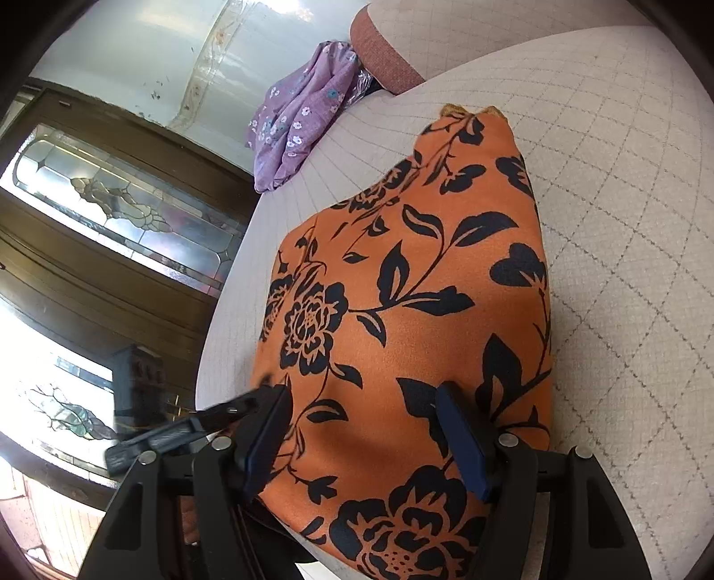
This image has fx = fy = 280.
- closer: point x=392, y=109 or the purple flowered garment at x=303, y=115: Point x=392, y=109
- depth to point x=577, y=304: 12 cm
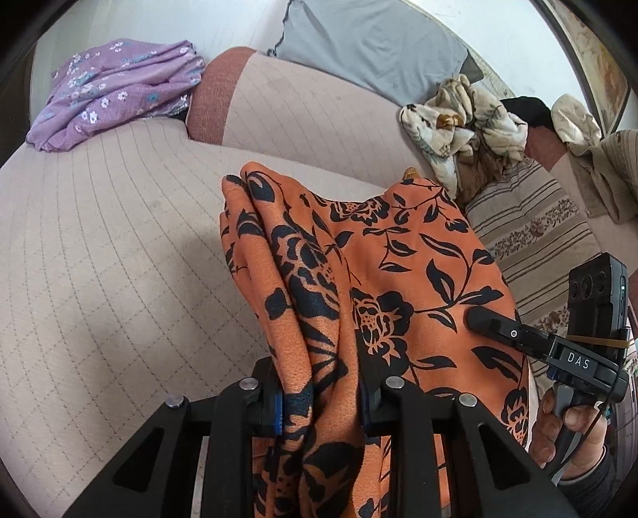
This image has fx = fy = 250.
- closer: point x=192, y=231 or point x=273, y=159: Point x=192, y=231
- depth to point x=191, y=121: 39 cm
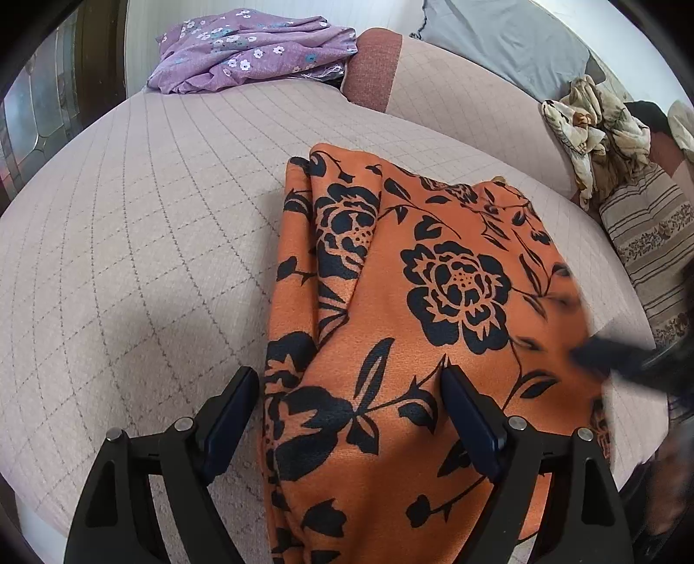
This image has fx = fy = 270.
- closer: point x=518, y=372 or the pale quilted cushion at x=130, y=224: Point x=518, y=372
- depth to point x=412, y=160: 31 cm
